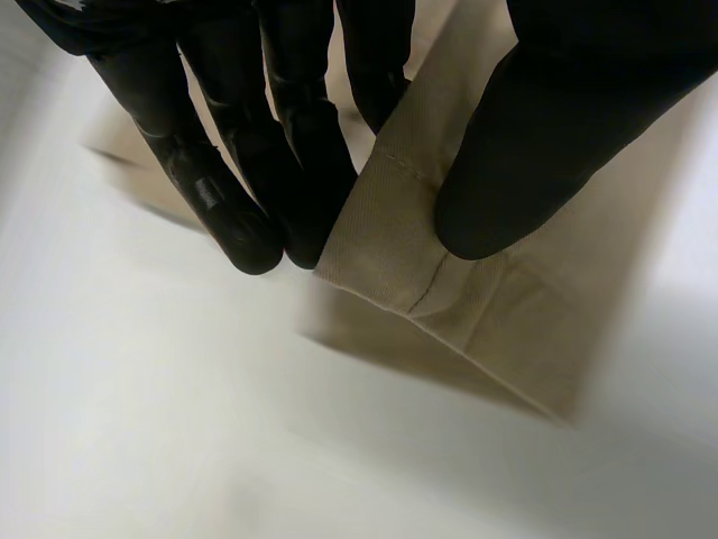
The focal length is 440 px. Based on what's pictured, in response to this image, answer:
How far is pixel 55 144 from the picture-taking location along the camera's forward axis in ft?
1.605

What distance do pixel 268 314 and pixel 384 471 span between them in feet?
0.438

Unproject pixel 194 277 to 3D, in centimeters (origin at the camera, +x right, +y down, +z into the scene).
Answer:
(-13.4, 0.4, 35.6)

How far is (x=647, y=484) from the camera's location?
0.221 meters

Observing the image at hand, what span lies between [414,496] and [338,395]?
74 millimetres

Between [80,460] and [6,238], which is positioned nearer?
[80,460]

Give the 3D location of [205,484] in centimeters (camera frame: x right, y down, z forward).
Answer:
(-10.5, 14.4, 29.9)

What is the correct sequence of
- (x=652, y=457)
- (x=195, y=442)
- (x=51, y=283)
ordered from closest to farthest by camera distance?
(x=652, y=457) < (x=195, y=442) < (x=51, y=283)

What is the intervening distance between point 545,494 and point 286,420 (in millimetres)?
159

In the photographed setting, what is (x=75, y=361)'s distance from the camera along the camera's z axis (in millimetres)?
382

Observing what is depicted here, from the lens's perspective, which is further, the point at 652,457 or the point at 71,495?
the point at 71,495

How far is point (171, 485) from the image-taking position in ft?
1.014

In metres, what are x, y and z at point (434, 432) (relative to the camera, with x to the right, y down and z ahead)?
(0.044, 0.095, 0.262)

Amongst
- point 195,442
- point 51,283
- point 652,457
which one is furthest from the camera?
point 51,283

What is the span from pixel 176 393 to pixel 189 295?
7.6 cm

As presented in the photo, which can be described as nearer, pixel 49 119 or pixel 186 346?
pixel 186 346

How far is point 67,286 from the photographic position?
1.373ft

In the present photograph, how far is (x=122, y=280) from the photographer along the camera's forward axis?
1.276 ft

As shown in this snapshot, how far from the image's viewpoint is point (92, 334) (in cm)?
38.3

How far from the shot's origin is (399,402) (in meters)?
0.267

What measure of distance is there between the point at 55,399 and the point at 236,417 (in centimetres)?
19.4

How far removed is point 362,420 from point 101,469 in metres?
0.221

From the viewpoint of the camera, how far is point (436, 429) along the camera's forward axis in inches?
10.31
